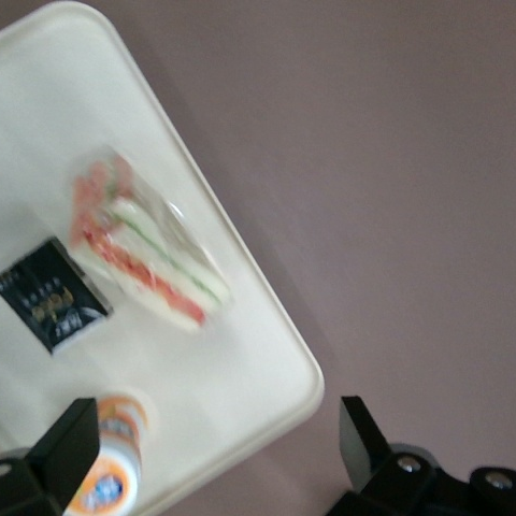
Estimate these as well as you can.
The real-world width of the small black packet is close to 6 cm.
